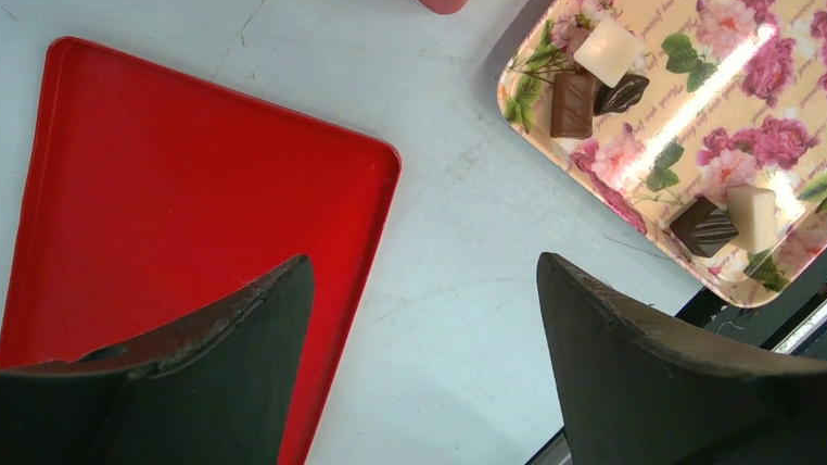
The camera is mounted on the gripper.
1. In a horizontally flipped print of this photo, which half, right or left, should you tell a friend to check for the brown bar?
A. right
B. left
B
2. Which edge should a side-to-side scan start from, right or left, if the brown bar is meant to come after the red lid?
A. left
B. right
A
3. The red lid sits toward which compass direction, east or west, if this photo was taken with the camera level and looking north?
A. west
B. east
A
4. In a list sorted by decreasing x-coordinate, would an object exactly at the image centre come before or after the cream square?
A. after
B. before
A
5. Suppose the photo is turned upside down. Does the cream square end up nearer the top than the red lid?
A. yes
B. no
B
